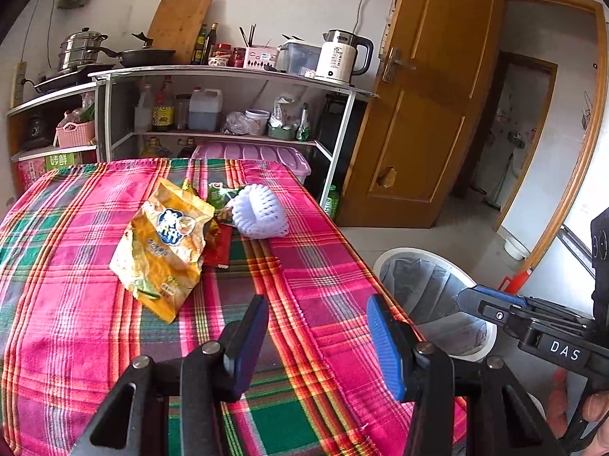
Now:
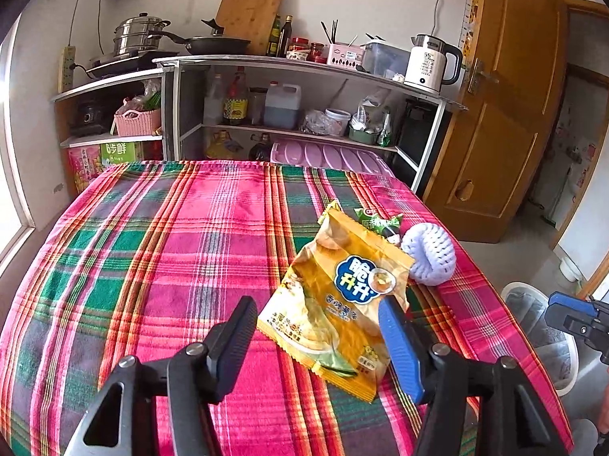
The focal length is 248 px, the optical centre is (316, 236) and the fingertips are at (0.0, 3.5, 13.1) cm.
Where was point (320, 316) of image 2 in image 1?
[140, 252]
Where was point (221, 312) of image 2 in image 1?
[93, 259]
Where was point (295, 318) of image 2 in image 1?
[126, 256]
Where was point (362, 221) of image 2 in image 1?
[212, 193]
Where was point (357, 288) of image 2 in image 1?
[170, 233]
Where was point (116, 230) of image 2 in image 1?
[43, 216]
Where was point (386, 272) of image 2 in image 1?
[190, 219]
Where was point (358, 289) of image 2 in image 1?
[171, 234]
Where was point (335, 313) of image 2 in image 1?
[152, 251]
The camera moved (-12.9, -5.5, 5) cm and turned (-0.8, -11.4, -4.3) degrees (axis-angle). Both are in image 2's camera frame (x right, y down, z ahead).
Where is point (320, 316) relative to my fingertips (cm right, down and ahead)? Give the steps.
Same point in image 1: (140, 252)
Lens distortion: too large to triangulate
Depth ≈ 17.0 cm
Right of the camera ≈ 0.3 cm
Down from the camera ≈ 5.7 cm
From the fingertips = (right, down, depth) - fingertips = (0.3, 5.7, 17.0) - (0.0, 3.5, 13.1) = (0.3, 2.2, 3.9) cm
Between the fingers? no
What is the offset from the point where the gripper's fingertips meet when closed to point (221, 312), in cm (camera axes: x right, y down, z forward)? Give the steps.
Same point in image 1: (93, 259)
Lens distortion: noticeable, but triangulation still works here
Corrected for the turn = (93, 259) rotated by (0.8, 11.4, 4.3) degrees = (169, 240)
Shift in y = 240 - 312 = -72 px
Pixels from centre = 240 - 236 = 4 px
Depth = (focal length × move down - pixels from centre × move ahead) / shift = (248 × (-5.5) - 4 × 5) / (-72) = (-1364 - 20) / (-72) = -1384 / (-72) = 19.2 cm
Right of the camera ≈ -8.0 cm
Down from the camera ≈ 6.4 cm
From the fingertips = (right, down, depth) - fingertips = (-8.0, 6.4, 19.2) - (0.0, 3.5, 13.1) = (-8.0, 2.9, 6.1) cm
Between the fingers? no
